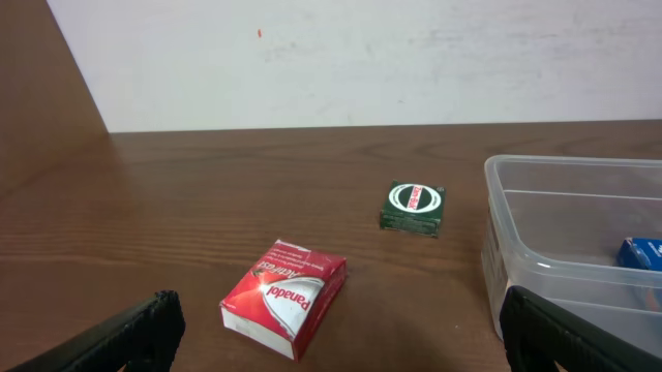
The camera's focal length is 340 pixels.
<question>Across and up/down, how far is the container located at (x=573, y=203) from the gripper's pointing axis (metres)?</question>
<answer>right by 0.219 m and down by 0.075 m</answer>
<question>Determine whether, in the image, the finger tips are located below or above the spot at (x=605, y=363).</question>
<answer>above</answer>
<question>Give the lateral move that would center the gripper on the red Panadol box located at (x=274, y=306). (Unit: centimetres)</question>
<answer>left by 4.4 cm</answer>
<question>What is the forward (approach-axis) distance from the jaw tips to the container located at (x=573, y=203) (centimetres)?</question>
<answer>19.6 cm</answer>
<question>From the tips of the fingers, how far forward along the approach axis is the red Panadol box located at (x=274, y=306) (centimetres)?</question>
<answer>11.6 cm</answer>
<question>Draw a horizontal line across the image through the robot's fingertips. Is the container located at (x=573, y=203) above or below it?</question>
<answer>above</answer>
